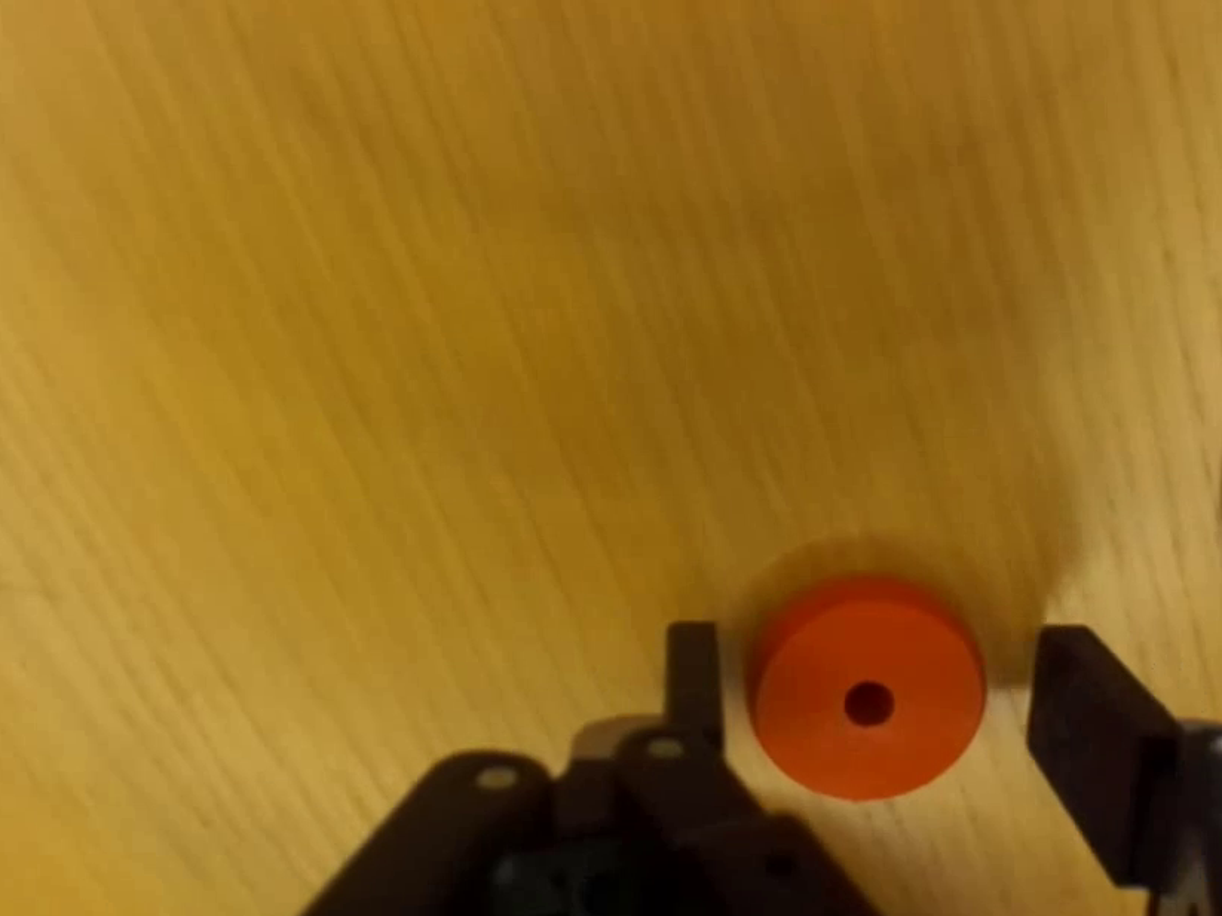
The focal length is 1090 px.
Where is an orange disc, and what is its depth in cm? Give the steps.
Position in the image: (866, 665)
Endpoints: (750, 688), (985, 688)
Span in pixels = 985 - 750 = 235 px
Physical span ≈ 3.6 cm
Depth = focal length · physical span / span in pixels = 1090 · 3.6 / 235 = 16.7 cm
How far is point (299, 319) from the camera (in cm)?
15.6
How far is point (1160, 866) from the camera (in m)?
0.124
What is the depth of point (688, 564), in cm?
16.9
